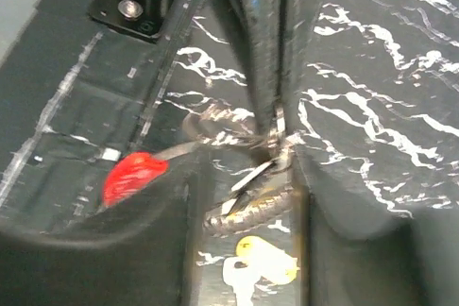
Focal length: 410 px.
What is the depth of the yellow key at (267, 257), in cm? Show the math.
Actual size: about 2.3 cm
Opposite edges: (259, 272), (275, 246)
Size in the image = sqrt((275 - 259)^2 + (272 - 246)^2) = 31 px
Depth = focal length * actual size / size in the image = 410 * 2.3 / 31 = 30.4 cm
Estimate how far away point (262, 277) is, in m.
0.316
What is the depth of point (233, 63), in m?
0.402
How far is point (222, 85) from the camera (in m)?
0.387
